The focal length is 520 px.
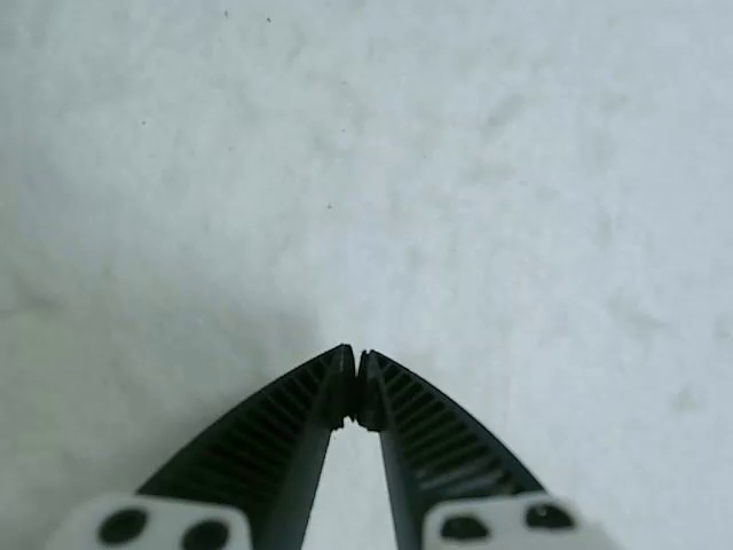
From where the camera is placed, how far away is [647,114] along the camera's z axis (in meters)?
0.216

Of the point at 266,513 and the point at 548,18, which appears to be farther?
the point at 548,18

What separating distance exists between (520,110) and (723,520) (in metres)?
0.180

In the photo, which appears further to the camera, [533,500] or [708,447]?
[708,447]

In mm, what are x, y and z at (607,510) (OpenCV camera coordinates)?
(90, 88, 189)

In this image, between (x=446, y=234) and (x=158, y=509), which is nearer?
(x=158, y=509)

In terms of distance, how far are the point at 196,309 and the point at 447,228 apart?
8.9cm

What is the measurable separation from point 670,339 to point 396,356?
0.115 m

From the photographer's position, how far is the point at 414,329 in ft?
0.579

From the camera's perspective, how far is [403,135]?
184 millimetres

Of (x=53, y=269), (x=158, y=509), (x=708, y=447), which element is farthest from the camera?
(x=708, y=447)

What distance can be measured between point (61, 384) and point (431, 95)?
0.493ft

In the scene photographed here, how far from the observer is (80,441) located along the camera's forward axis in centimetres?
14.2

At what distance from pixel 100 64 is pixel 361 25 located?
0.087 m

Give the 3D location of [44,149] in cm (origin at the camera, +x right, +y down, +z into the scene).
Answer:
(-9.0, -3.3, 14.9)

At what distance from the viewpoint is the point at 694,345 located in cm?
20.8

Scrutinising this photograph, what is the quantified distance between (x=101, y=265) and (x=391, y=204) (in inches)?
3.65

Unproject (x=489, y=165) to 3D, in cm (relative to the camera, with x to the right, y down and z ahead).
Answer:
(4.8, -3.8, 19.3)

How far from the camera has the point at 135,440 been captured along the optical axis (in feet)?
0.479

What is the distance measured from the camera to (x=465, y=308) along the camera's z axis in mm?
183

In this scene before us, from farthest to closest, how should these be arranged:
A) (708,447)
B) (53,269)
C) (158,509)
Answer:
(708,447), (53,269), (158,509)

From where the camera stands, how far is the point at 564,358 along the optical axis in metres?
0.192

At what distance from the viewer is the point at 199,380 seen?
154 mm
